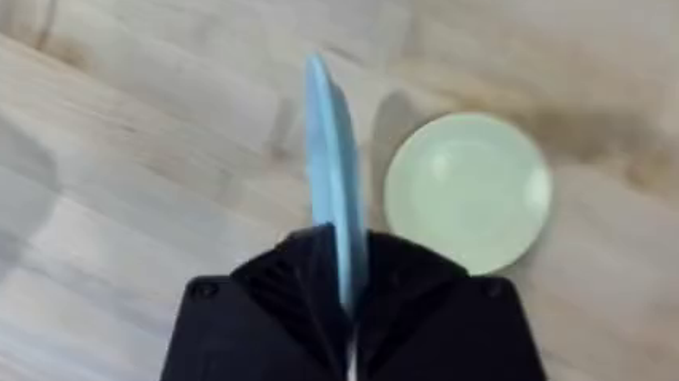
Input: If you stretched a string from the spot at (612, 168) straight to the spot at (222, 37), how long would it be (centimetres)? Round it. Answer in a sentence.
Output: As the crow flies, the spot at (612, 168) to the spot at (222, 37) is 29 centimetres.
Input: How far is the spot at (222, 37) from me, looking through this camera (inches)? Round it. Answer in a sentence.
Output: The range from the camera to the spot at (222, 37) is 17 inches.
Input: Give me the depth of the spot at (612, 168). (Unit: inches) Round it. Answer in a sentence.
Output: In this image, the depth of the spot at (612, 168) is roughly 16 inches.
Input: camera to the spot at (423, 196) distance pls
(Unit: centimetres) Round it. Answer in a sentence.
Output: The spot at (423, 196) is at a depth of 41 centimetres.
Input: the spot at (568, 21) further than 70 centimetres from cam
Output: no
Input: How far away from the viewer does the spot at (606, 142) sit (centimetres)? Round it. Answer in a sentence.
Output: Seen from the camera, the spot at (606, 142) lies at a depth of 41 centimetres.
